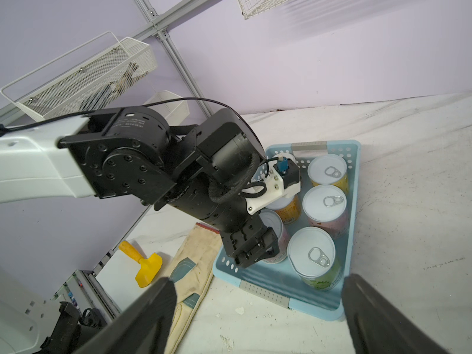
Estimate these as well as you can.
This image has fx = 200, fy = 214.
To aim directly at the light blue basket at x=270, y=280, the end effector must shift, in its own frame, down.
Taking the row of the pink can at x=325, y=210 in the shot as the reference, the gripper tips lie below it.
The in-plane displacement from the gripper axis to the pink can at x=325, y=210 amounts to 117 millimetres to the right and 120 millimetres down.
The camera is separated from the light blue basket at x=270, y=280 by 367 millimetres.
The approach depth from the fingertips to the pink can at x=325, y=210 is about 219 millimetres.
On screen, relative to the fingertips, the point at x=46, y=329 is lower.
